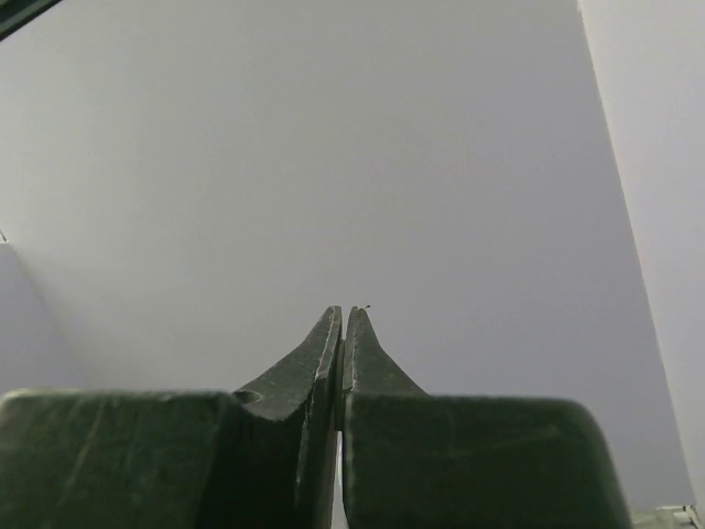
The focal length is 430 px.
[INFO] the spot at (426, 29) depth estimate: 66 cm
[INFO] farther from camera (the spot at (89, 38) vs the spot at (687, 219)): The spot at (89, 38)
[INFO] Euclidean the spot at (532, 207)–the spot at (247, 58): 54 cm
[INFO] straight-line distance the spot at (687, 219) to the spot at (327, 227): 53 cm
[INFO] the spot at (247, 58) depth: 74 cm
